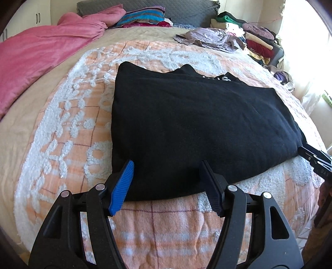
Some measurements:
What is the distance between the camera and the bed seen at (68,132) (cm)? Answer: 15.3 centimeters, roughly.
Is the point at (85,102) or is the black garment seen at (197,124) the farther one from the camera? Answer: the point at (85,102)
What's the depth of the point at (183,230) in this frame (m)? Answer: Somewhere near 0.098 meters.
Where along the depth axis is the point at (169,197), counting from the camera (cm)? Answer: I'd estimate 11.2 centimeters.
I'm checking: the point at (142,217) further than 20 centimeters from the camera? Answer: nope
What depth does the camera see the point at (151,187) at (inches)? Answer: It's 4.4 inches away.
